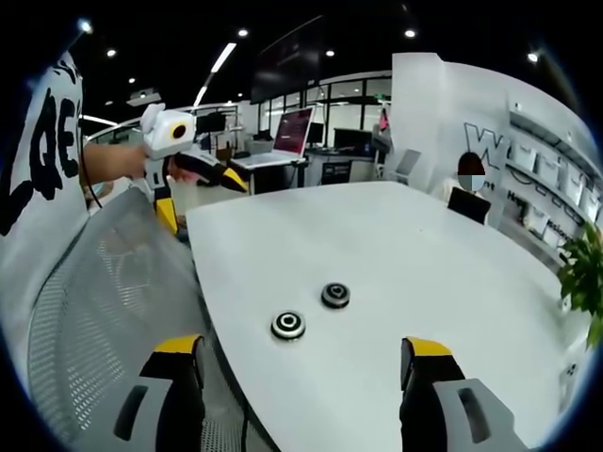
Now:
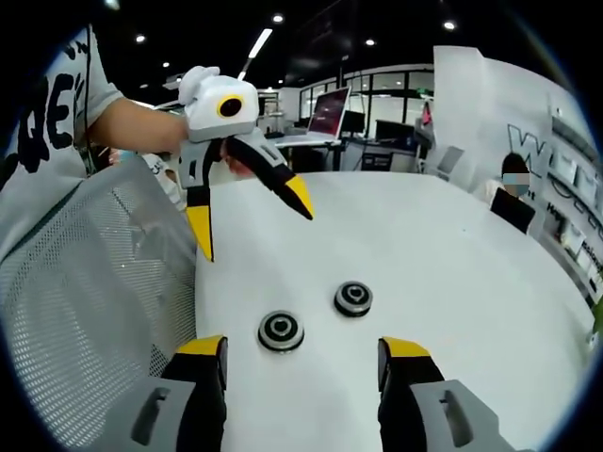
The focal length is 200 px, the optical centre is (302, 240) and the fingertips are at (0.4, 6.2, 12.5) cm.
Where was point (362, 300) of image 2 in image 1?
[342, 295]
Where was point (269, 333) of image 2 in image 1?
[281, 326]
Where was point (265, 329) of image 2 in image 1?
[276, 323]
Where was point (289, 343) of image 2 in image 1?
[296, 332]
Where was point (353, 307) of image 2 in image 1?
[337, 301]
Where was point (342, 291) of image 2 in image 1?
[327, 290]
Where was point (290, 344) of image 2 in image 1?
[297, 333]
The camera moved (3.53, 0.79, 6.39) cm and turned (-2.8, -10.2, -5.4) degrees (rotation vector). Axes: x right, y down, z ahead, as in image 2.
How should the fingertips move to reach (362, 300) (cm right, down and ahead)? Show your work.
Match in image 1: (342, 295)
Lens distortion: too large to triangulate
Depth ≈ 20.2 cm
Right of the camera ≈ 6.4 cm
Down from the camera ≈ 6.5 cm
Offset = (right, down, depth) − fingertips = (6.4, 6.5, 20.2) − (0.4, 6.2, 12.5) = (6.0, 0.3, 7.7) cm
Would closing now pinch that exact spot? no
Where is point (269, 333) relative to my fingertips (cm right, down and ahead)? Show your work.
Match in image 1: (281, 326)
Lens distortion: small
Corrected for the turn = (281, 326) rotated by (2.8, 10.2, 5.4) degrees = (309, 314)
Disparity in x = 309 − 269 = 40 px
Pixels from centre = 309 − 302 = 7 px
Depth = (focal length × move right − pixels from centre × move ahead) ÷ disparity = (200 × 3.53 − 7 × 6.39) ÷ 40 = (706 − 44.73) ÷ 40 = 661.27 ÷ 40 = 16.5 cm
Right of the camera ≈ -3.0 cm
Down from the camera ≈ 8.4 cm
Offset = (right, down, depth) − fingertips = (-3.0, 8.4, 16.5) − (0.4, 6.2, 12.5) = (-3.4, 2.2, 4.0) cm
Would closing now pinch that exact spot? no
